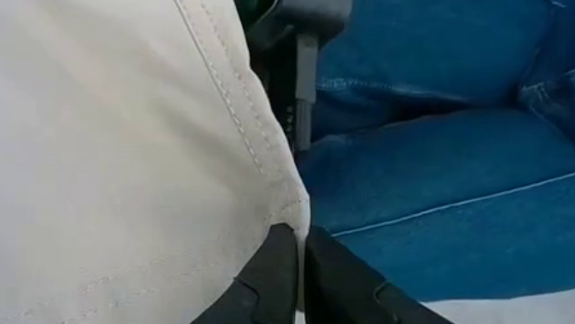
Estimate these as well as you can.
1. Tell me if point (329,249) is beyond 0.06 metres from the camera.
A. Yes
B. No
A
2. what depth is point (334,243) at
A. 0.02 metres
B. 0.06 metres
C. 0.09 metres
D. 0.04 metres
C
3. So how far away from us is the beige cloth at pixel (23,129) in this picture?
A. 0.76 metres
B. 0.43 metres
C. 0.25 metres
D. 0.14 metres
D
4. Where along the depth axis is point (26,3), counting from the camera?
A. 0.24 metres
B. 0.14 metres
B
5. which is nearer, point (25,54) or point (364,314)
A. point (25,54)
B. point (364,314)
B
6. Which is closer to where the photo was taken from, point (329,16) or point (240,305)?
A. point (240,305)
B. point (329,16)
A
7. So how far is point (25,54) from the beige cloth at pixel (23,129)?
A. 0.01 metres
B. 0.03 metres
C. 0.05 metres
B
